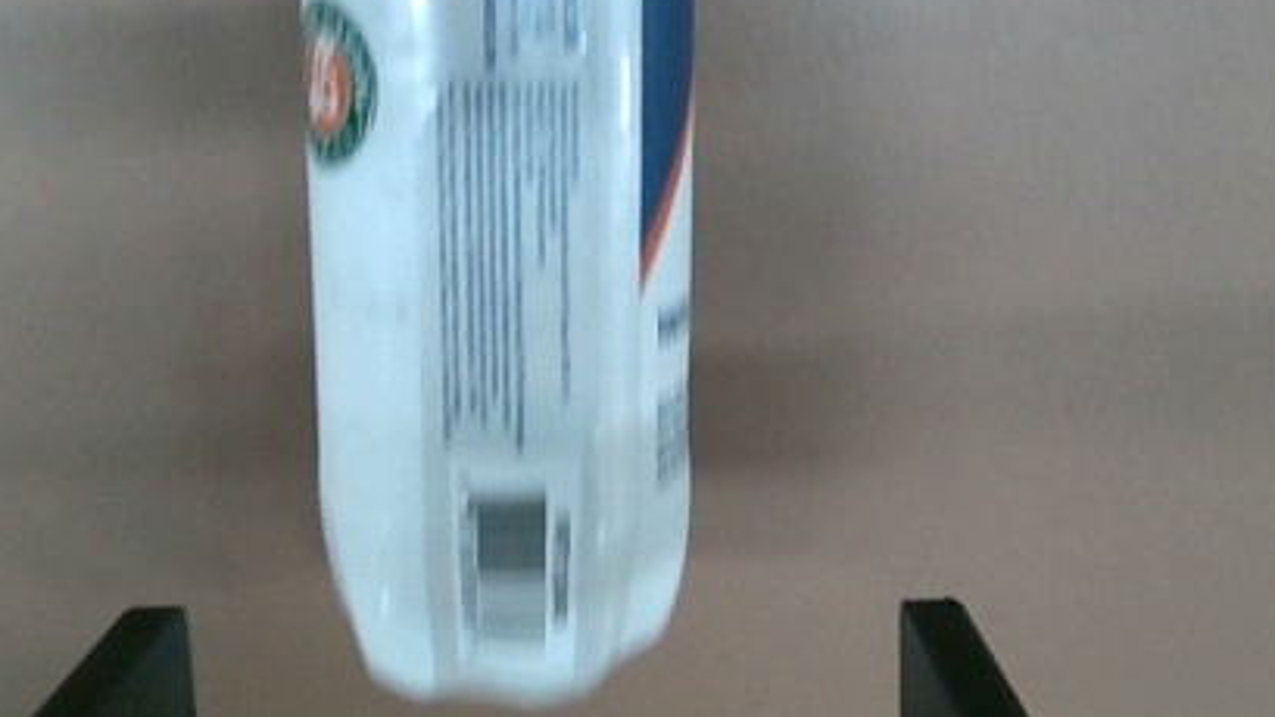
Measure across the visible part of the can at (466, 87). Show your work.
True span ≈ 6.6 cm
Edge pixels: (307, 87), (693, 87)
Span in the image = 693 − 307 = 386 px
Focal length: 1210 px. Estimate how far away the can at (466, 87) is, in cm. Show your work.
Depth = focal length × true span / span in the image = 1210 × 6.6 / 386 = 20.7 cm
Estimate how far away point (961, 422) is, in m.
0.282
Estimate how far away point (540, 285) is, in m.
0.201
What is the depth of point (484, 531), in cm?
21.0
